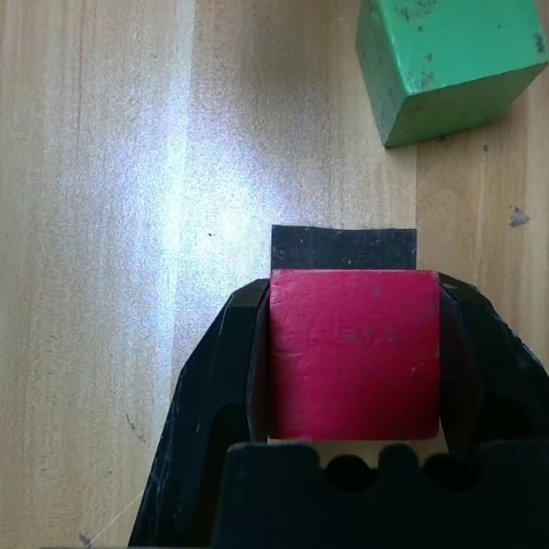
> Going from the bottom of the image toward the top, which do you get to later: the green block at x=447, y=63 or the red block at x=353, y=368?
The green block.
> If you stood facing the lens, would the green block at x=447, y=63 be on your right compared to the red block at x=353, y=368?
No.
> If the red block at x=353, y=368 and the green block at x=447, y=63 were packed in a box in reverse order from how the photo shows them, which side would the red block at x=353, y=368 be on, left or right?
Right.
